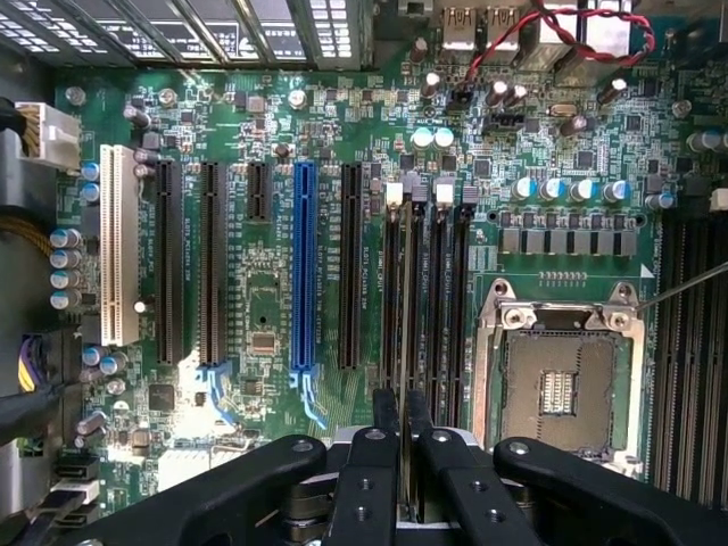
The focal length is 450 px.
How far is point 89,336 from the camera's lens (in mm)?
202

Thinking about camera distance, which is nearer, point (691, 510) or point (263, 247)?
point (691, 510)

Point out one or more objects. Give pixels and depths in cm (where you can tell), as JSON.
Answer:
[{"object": "empty processor socket", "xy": [557, 387], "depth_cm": 20.4}, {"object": "ram", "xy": [405, 455]}]

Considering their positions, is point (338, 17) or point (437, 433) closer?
point (437, 433)

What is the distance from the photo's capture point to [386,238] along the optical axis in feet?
0.660

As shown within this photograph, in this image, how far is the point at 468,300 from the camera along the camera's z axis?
0.204 m

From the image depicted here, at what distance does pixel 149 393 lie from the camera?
20.8 centimetres

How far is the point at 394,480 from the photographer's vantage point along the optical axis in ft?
0.291

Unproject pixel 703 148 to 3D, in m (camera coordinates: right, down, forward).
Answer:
(0.150, -0.057, 0.195)

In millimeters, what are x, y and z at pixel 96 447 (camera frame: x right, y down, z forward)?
(-127, 80, 210)

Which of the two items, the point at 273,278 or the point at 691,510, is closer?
the point at 691,510

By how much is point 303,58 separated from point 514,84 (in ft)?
0.308

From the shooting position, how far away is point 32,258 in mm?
198

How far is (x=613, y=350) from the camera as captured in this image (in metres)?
0.202

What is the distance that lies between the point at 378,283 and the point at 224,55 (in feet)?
0.394

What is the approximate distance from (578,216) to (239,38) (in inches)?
6.83

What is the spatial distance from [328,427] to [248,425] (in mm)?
37

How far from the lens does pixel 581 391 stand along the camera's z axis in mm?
204
